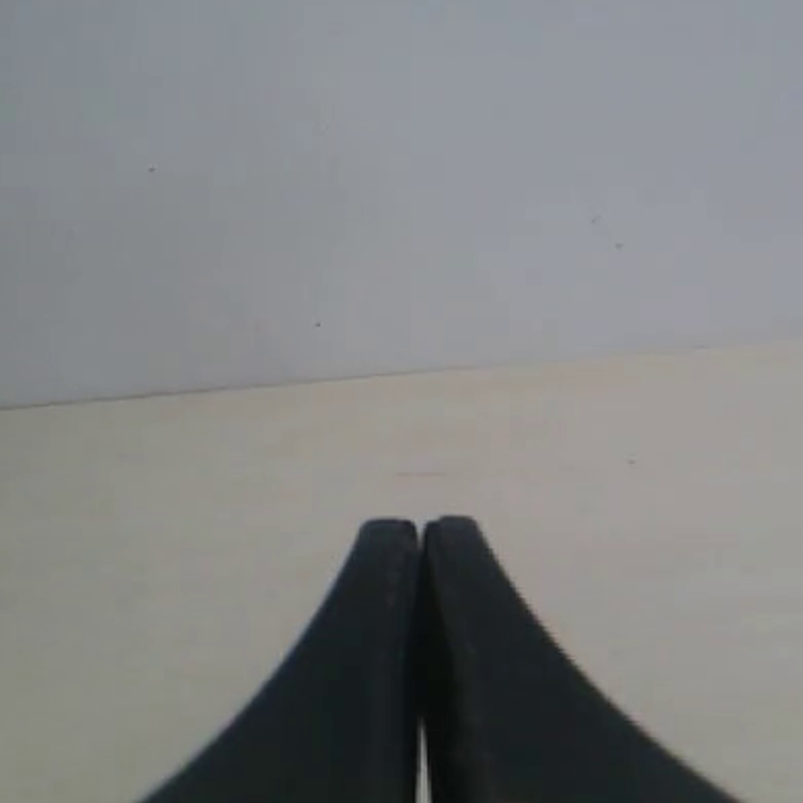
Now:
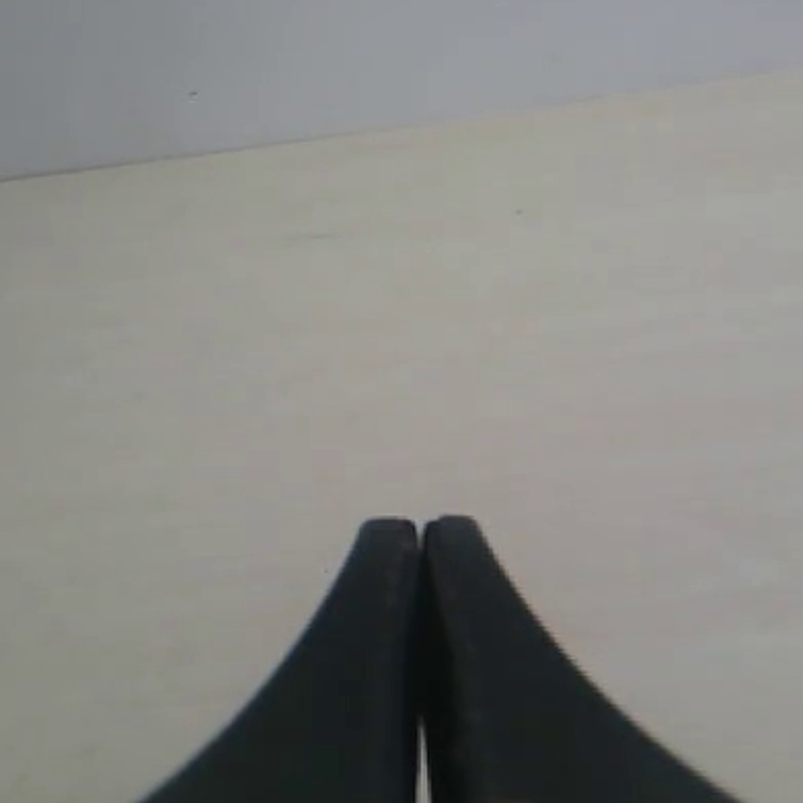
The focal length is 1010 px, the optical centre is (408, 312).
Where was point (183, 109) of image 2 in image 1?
[312, 338]
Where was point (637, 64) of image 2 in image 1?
[753, 316]
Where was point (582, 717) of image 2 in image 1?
on the gripper
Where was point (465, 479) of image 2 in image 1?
hidden
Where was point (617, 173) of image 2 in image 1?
[734, 427]
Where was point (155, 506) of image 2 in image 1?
hidden
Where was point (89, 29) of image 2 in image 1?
[234, 264]
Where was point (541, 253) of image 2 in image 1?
[658, 508]
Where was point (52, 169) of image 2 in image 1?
[185, 386]
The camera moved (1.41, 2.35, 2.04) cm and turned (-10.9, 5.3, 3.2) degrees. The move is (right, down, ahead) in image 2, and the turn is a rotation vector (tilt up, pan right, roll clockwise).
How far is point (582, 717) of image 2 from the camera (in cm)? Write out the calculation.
Same point in image 1: it moves with the camera, so can't triangulate
Depth by eye ≈ 7.6 cm
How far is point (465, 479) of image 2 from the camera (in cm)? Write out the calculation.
Same point in image 1: hidden, so can't triangulate
Depth by eye ≈ 38.8 cm
